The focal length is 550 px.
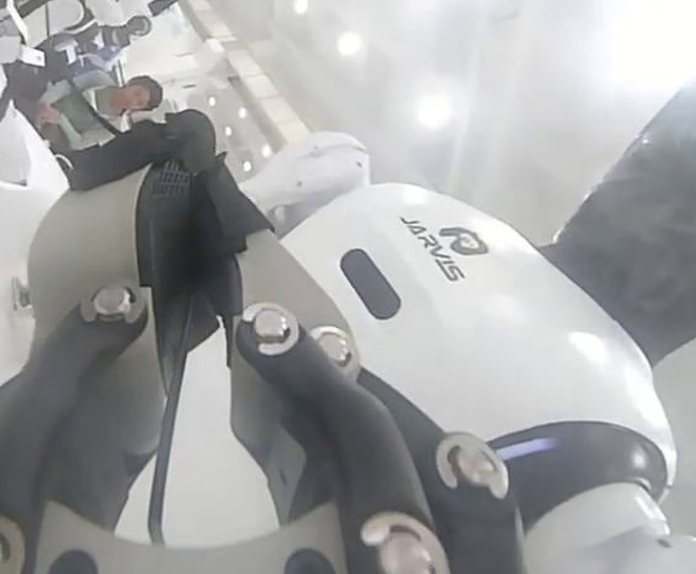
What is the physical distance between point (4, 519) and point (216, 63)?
265.59 inches

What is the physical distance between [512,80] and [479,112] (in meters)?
0.444

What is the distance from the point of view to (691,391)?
4.425 metres

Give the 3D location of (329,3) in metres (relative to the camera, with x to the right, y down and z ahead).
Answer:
(-0.191, -3.142, 5.782)

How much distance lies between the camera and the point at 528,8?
4.394 meters

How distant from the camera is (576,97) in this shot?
4472mm

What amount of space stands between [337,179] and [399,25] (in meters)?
5.340

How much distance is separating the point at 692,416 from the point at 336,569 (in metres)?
4.830

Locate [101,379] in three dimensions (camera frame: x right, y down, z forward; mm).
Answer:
(-38, 14, 82)

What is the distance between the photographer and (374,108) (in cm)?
591.6

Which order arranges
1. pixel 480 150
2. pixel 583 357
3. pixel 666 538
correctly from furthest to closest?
pixel 480 150, pixel 583 357, pixel 666 538

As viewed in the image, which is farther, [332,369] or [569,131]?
[569,131]

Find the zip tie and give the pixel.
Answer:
(173, 355)

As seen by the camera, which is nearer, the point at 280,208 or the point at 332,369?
the point at 332,369

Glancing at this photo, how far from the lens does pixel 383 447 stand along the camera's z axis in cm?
8.1

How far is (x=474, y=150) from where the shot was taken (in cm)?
533.6

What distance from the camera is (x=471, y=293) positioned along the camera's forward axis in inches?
16.82

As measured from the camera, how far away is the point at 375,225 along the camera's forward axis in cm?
46.9
